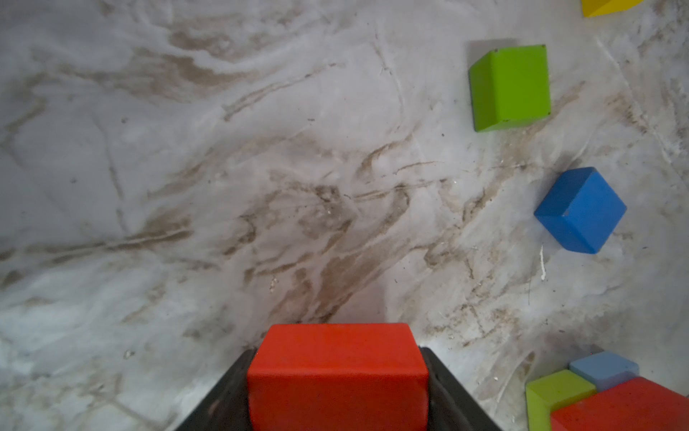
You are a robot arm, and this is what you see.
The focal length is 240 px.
Guess how far the point at 143,86 is from the lens. Use centimeters.
=> 9.7 centimeters
The red block located at 336,372 is how far from the camera in centimeters?
=> 7.8 centimeters
What is the distance between the camera and the point at 557,56 in centimeters?
=> 12.9 centimeters
Judging by depth only, is the point at 444,382 nearer to the viewer than the point at 614,96? Yes or no?
=> Yes
Find the distance between the point at 305,43 and the camera. Use centimeters.
=> 10.7 centimeters
